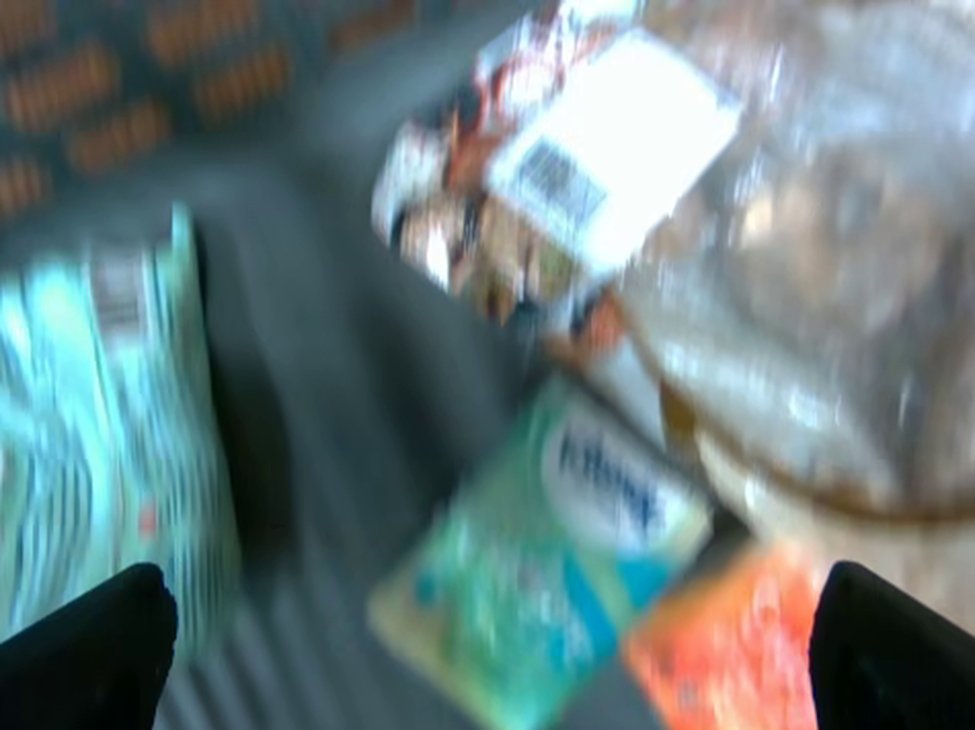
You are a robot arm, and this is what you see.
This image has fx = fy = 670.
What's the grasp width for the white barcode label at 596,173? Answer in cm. 5.4 centimeters.
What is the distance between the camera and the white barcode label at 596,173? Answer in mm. 160 millimeters.
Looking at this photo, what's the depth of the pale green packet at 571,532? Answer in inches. 6.1 inches.
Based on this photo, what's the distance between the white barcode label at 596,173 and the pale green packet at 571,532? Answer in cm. 8.5 centimeters.
